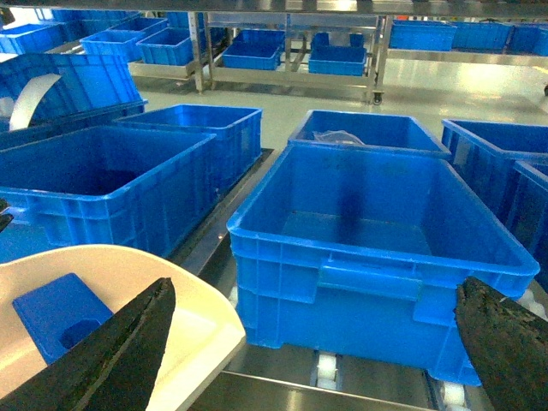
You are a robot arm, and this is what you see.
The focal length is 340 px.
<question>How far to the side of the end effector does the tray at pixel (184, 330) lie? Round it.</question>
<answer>9 centimetres left or so.</answer>
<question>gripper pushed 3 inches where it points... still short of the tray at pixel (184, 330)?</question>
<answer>yep</answer>
